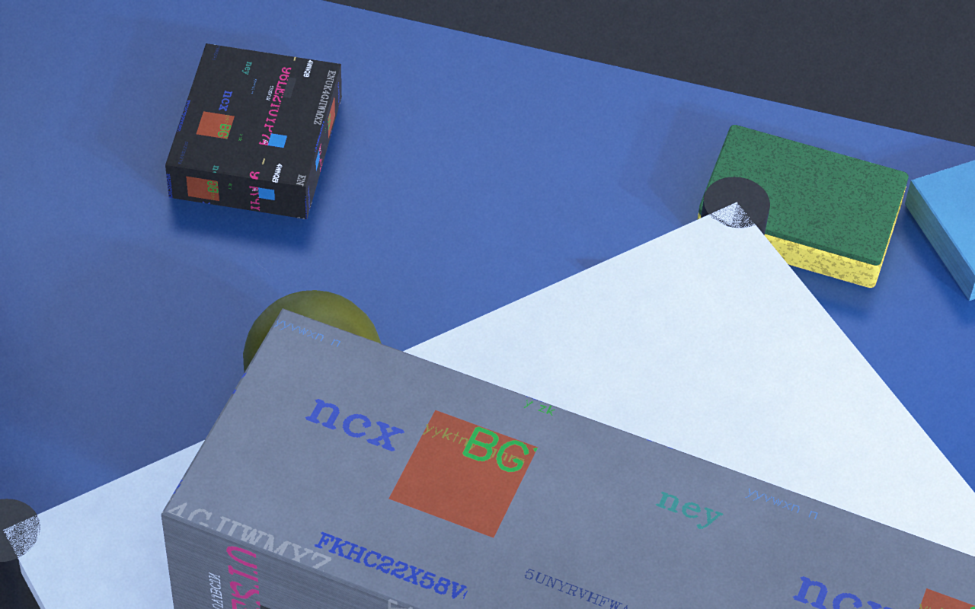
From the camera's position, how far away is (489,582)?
1.948 feet

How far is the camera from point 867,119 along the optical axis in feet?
7.150

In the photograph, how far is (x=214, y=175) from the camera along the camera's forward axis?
4.115ft

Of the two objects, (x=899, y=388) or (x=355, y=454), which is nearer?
(x=355, y=454)

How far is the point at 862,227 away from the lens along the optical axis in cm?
124.7

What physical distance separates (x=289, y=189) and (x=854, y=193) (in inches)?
11.33

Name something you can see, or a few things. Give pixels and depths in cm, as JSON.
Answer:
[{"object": "sponge", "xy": [818, 202], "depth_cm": 125.5}]

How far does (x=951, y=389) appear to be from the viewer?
1.219 meters

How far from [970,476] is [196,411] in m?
0.374

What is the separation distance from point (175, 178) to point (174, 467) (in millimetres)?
575

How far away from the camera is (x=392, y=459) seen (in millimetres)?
614

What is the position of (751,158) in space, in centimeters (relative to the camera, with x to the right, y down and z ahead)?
(13.6, -7.5, 127.2)

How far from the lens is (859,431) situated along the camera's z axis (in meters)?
0.717

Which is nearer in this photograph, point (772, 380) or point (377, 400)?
point (377, 400)

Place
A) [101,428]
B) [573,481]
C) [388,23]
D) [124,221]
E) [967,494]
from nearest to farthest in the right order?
1. [573,481]
2. [967,494]
3. [101,428]
4. [124,221]
5. [388,23]

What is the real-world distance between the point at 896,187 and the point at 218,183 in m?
0.346

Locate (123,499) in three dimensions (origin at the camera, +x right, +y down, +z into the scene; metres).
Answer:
(-0.103, 0.055, 0.695)

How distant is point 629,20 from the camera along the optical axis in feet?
7.356
